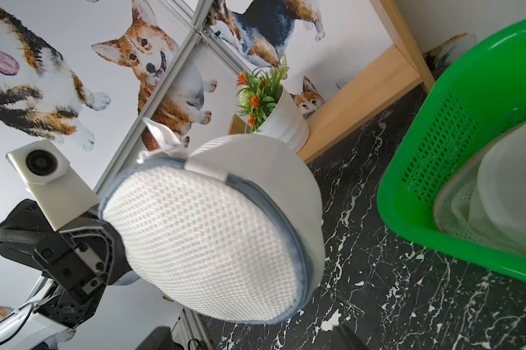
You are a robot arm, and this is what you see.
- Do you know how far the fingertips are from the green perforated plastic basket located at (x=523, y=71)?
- I estimate 43.1 centimetres.
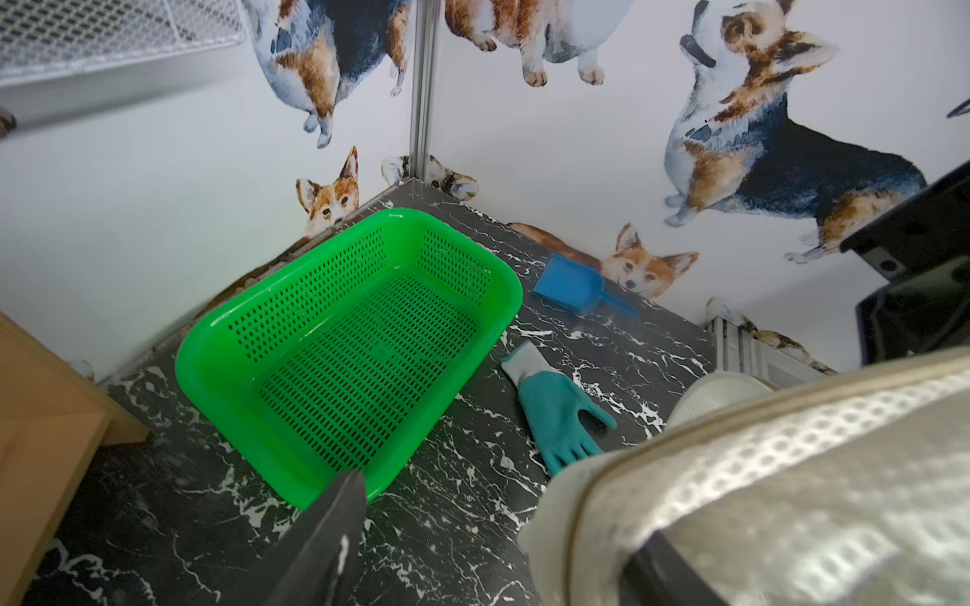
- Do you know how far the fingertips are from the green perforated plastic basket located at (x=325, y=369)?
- I estimate 41.5 centimetres.
